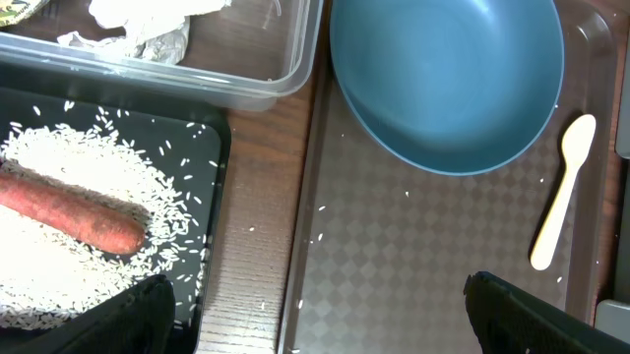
[INFO] the yellow spoon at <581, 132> distance from fingertips: 354 millimeters
[INFO] claw tip to the carrot distance: 188 millimeters
[INFO] up/down move to align with the black tray at <33, 87> (tool frame): up 31 millimeters
[INFO] fingertips to the black tray at <33, 87> along approach axis: 159 millimeters
[INFO] the black tray at <33, 87> lateral offset from jaws: left 201 millimeters
